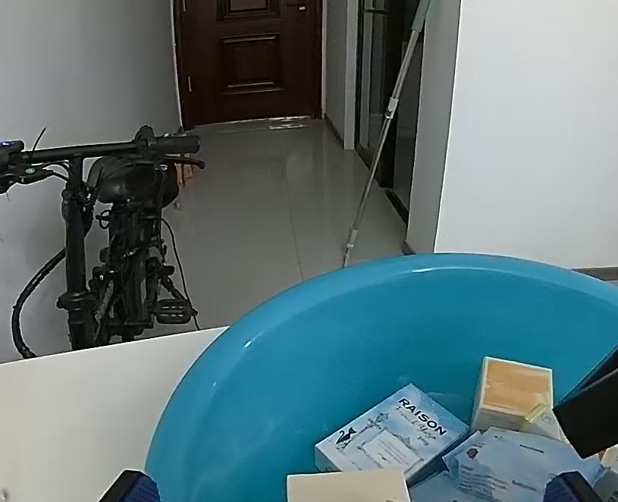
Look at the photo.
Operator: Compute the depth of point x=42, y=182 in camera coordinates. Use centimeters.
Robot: 125.8 cm
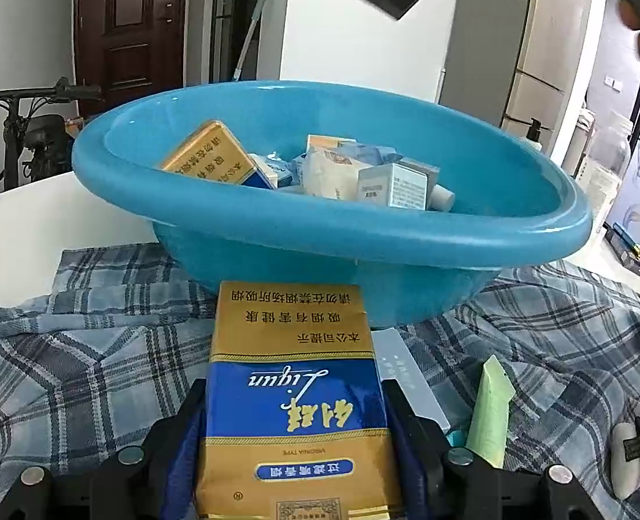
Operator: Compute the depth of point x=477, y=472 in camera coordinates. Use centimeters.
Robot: 6.6 cm
